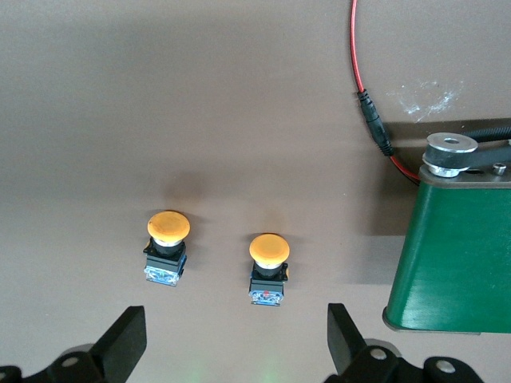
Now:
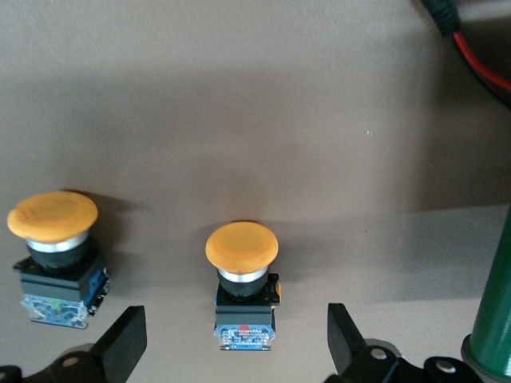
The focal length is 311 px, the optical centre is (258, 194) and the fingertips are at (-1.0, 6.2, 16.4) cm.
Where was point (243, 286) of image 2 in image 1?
[268, 271]
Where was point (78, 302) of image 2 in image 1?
[175, 272]
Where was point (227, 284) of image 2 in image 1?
[259, 269]
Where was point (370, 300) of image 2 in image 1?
[342, 282]
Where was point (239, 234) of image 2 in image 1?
[268, 243]
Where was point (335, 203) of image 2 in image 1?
[324, 227]
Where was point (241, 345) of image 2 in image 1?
[263, 301]
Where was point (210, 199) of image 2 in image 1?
[252, 221]
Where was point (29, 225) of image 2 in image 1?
[160, 233]
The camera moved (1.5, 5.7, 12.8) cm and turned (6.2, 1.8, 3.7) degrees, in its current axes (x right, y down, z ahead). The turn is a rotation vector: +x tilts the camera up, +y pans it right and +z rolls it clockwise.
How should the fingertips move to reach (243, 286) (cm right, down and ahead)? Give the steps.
Match in image 1: (268, 271)
Lens distortion: small
Corrected for the turn = (268, 271) rotated by (-6.2, -1.8, -3.7) degrees = (265, 307)
Shift in x = 265 - 243 = 22 px
Pixels from centre = 265 - 258 = 7 px
Depth = (focal length × move right - pixels from centre × move ahead) / shift = (311 × 1.5 - 7 × 12.8) / 22 = (466.5 - 89.6) / 22 = 376.9 / 22 = 17.1 cm
Right of the camera = (x - centre x) × depth / focal length = (243 - 258) × 17.1 / 311 = -0.8 cm
Down from the camera = (y - centre y) × depth / focal length = (286 - 194) × 17.1 / 311 = 5.1 cm
From the fingertips = (right, down, depth) - fingertips = (-0.8, 5.1, 17.1) - (-1.0, 6.2, 16.4) = (0.2, -1.1, 0.7) cm
Would closing now pinch that exact spot? maybe
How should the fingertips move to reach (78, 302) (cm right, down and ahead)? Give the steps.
Match in image 1: (175, 272)
Lens distortion: small
Corrected for the turn = (175, 272) rotated by (-6.2, -1.8, -3.7) degrees = (168, 316)
Shift in x = 168 - 78 = 90 px
Pixels from centre = 168 - 258 = -90 px
Depth = (focal length × move right - pixels from centre × move ahead) / shift = (311 × 1.5 - (-90) × 12.8) / 90 = (466.5 - (-1152)) / 90 = 1618.5 / 90 = 18.0 cm
Right of the camera = (x - centre x) × depth / focal length = (78 - 258) × 18.0 / 311 = -10.4 cm
Down from the camera = (y - centre y) × depth / focal length = (302 - 194) × 18.0 / 311 = 6.3 cm
From the fingertips = (right, down, depth) - fingertips = (-10.4, 6.3, 18.0) - (-1.0, 6.2, 16.4) = (-9.4, 0.1, 1.6) cm
Would closing now pinch that exact spot? no
